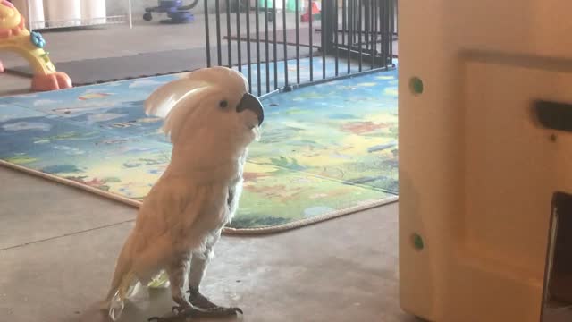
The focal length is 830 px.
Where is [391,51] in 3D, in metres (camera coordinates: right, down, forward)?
(0.59, -0.61, 4.64)

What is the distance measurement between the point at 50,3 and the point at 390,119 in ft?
13.6

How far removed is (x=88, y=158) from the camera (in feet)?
8.53

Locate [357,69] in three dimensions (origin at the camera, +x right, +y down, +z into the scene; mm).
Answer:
(385, -491, 4434)

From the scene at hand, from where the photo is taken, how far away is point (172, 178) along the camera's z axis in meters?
1.38

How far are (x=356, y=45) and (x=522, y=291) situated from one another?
3669mm

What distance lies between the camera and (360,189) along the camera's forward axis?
221 cm

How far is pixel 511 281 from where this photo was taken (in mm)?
1243

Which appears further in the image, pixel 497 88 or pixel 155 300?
pixel 155 300

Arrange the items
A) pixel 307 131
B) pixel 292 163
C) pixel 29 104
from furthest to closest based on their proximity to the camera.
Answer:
pixel 29 104 > pixel 307 131 > pixel 292 163

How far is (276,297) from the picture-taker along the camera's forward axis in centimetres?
153

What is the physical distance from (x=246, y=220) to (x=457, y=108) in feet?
2.61

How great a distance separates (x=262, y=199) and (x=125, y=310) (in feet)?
2.29

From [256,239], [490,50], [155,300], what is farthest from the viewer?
[256,239]

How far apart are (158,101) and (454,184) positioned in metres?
0.52

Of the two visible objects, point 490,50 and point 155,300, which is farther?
point 155,300

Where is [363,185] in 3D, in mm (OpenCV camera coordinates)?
(209, 67, 2242)

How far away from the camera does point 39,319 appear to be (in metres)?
1.45

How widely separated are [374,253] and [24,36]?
2774 millimetres

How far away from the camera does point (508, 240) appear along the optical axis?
127cm

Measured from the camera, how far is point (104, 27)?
684 centimetres

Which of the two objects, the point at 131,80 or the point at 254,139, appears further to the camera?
the point at 131,80

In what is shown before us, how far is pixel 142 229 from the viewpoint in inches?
55.3
